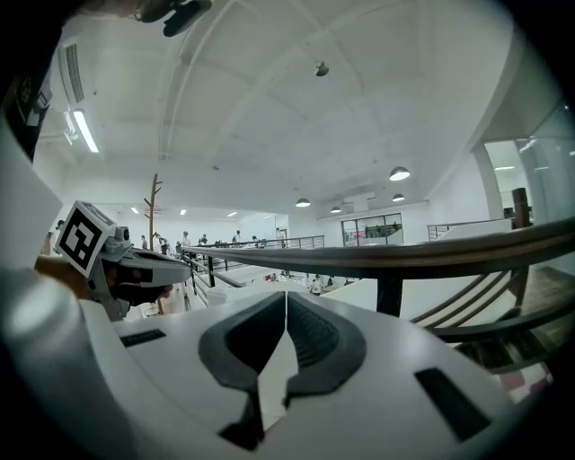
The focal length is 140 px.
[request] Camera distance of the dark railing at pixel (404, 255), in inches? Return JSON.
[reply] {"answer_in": 9.3}
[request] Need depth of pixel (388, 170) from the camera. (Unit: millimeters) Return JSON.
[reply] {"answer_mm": 4024}
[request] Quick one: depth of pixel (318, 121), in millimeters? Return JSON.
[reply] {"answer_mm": 2579}
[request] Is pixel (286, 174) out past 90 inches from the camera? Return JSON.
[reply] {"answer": true}
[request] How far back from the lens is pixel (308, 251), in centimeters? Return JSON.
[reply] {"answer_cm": 42.0}
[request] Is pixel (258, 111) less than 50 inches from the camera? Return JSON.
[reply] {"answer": false}
